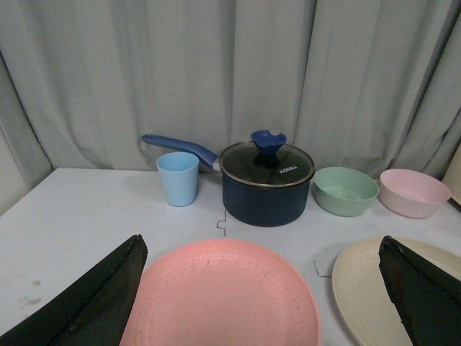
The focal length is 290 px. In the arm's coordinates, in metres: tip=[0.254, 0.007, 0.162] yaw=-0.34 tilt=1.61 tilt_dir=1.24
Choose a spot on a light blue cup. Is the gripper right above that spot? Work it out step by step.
Light blue cup: pixel (176, 182)
Spot straight below the gripper: below the picture
Error right in the picture ≈ -0.098 m
Error up in the picture ≈ 0.370 m
Picture right, in the arm's axes = (cos(yaw), sin(yaw)) = (cos(-0.34), sin(-0.34)) = (0.943, -0.333)
Picture up, in the arm's axes = (-sin(yaw), cos(yaw)) = (0.333, 0.943)
Move = error right × picture right + error up × picture up = -0.098 × (0.943, -0.333) + 0.370 × (0.333, 0.943) = (0.031, 0.382) m
New position = tip + move = (0.254, 0.007) + (0.031, 0.382) = (0.285, 0.389) m
Distance to move = √(0.031² + 0.382²) = 0.383 m
Lined up (within 0.02 m)? 0.383 ≥ 0.02, so no
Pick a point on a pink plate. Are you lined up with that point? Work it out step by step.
Pink plate: pixel (229, 292)
Spot straight below the gripper: below the picture
Error right in the picture ≈ -0.002 m
Error up in the picture ≈ 0.187 m
Picture right, in the arm's axes = (cos(yaw), sin(yaw)) = (cos(-0.34), sin(-0.34)) = (0.943, -0.333)
Picture up, in the arm's axes = (-sin(yaw), cos(yaw)) = (0.333, 0.943)
Move = error right × picture right + error up × picture up = -0.002 × (0.943, -0.333) + 0.187 × (0.333, 0.943) = (0.060, 0.177) m
New position = tip + move = (0.254, 0.007) + (0.060, 0.177) = (0.314, 0.184) m
Distance to move = √(0.060² + 0.177²) = 0.187 m
Lined up (within 0.02 m)? 0.187 ≥ 0.02, so no
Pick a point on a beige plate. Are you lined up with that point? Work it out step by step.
Beige plate: pixel (353, 302)
Spot straight below the gripper: below the picture
Error right in the picture ≈ 0.158 m
Error up in the picture ≈ 0.171 m
Picture right, in the arm's axes = (cos(yaw), sin(yaw)) = (cos(-0.34), sin(-0.34)) = (0.943, -0.333)
Picture up, in the arm's axes = (-sin(yaw), cos(yaw)) = (0.333, 0.943)
Move = error right × picture right + error up × picture up = 0.158 × (0.943, -0.333) + 0.171 × (0.333, 0.943) = (0.206, 0.109) m
New position = tip + move = (0.254, 0.007) + (0.206, 0.109) = (0.460, 0.116) m
Distance to move = √(0.206² + 0.109²) = 0.233 m
Lined up (within 0.02 m)? 0.233 ≥ 0.02, so no
